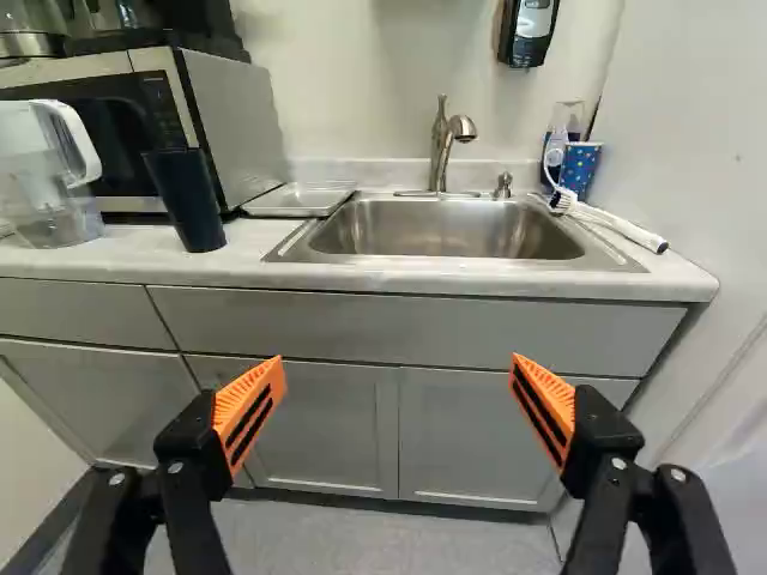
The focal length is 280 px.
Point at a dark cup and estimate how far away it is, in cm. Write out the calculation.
Position in the image: (188, 203)
Edges: (166, 206), (213, 190)
Apparent size = √((213 - 166)² + (206 - 190)²) = 50 px
Physical size ≈ 7.4 cm
Depth = focal length · physical size / apparent size = 280 · 7.4 / 50 = 41.4 cm
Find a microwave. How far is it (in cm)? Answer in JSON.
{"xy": [235, 117], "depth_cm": 59.1}
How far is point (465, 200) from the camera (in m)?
0.756
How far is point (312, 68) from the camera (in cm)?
75.8
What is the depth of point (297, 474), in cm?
72.2
